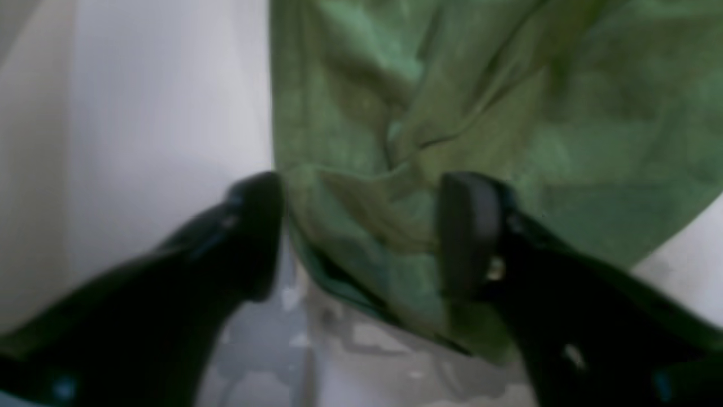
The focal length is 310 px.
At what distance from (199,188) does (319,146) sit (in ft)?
0.27

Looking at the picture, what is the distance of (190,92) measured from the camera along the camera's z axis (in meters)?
0.16

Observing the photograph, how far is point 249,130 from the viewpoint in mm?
157

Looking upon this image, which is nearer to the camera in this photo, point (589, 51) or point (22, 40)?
point (589, 51)

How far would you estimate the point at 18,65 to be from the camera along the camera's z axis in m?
0.20

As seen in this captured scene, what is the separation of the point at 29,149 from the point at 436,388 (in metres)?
0.30

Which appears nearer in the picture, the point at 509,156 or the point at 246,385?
the point at 509,156

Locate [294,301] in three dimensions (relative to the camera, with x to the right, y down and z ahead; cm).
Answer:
(-3.9, 5.0, 16.3)

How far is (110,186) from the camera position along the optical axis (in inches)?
7.38

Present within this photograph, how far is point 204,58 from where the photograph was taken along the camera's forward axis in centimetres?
15.8

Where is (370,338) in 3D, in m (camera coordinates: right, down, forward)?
(0.002, 0.067, 0.155)

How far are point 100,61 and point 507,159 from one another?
9.01 inches

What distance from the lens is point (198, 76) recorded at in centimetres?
16.0

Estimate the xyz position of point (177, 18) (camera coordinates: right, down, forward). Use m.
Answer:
(-0.100, -0.099, 0.159)

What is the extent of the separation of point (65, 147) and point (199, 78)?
0.370 ft

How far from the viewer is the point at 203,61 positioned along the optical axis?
0.16 m

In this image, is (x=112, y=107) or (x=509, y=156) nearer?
(x=509, y=156)

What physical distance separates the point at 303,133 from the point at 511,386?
150 mm

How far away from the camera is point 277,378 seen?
0.17 meters

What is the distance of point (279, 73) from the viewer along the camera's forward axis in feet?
0.43

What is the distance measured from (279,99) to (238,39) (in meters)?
0.05
